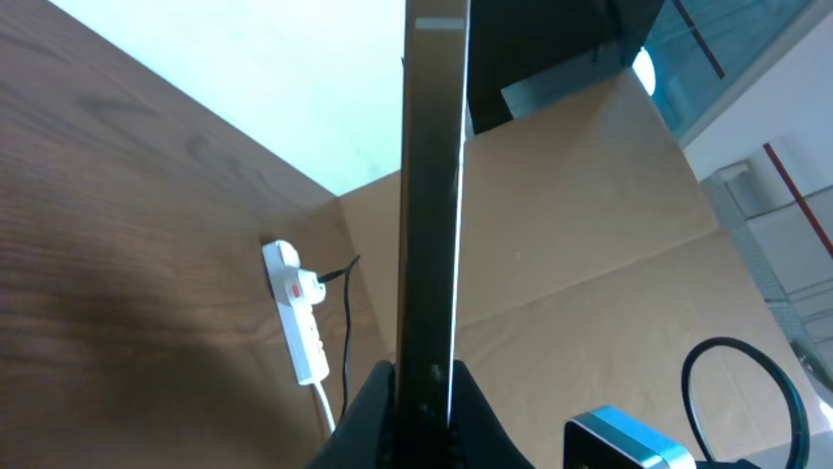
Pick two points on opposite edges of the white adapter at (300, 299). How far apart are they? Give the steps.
Physical size ≈ 20.2 cm
Endpoints: (284, 241), (323, 377)
Size in the image = √((323 - 284)² + (377 - 241)²) = 141 px
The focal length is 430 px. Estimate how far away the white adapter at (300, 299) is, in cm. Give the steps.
Distance from the camera = focal length · physical size / size in the image = 430 · 20.2 / 141 = 61.6 cm
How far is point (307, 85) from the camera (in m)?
0.637
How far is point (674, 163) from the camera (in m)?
0.882
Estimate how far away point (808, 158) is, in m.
2.423
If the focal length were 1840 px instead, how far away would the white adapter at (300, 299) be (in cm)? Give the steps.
Distance from the camera = focal length · physical size / size in the image = 1840 · 20.2 / 141 = 263.6 cm
